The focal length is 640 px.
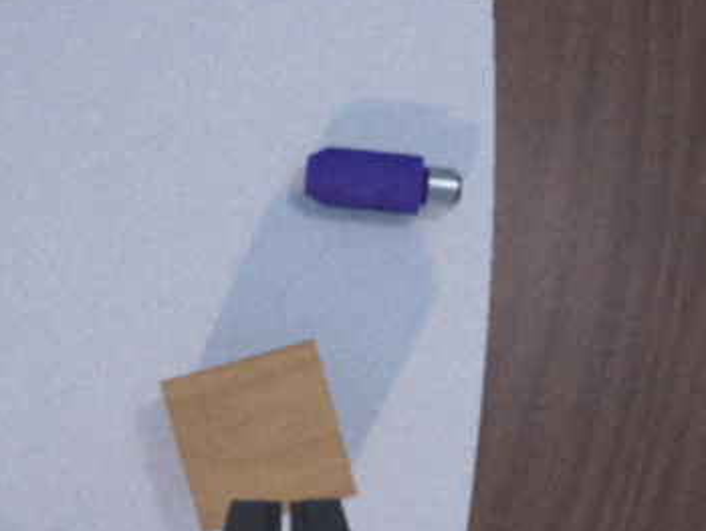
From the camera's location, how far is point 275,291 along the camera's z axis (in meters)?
0.224

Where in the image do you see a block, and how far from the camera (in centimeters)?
(259, 433), 17.2 centimeters

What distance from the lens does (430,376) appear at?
22.2 centimetres

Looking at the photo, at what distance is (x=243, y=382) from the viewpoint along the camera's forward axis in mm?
174

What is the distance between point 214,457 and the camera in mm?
170

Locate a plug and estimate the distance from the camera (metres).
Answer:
[380, 180], 0.211 metres

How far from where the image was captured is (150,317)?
22.1 centimetres

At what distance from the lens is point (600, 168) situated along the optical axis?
0.239m

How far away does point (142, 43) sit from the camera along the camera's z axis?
9.34 inches

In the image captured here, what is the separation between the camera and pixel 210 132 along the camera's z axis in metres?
0.232
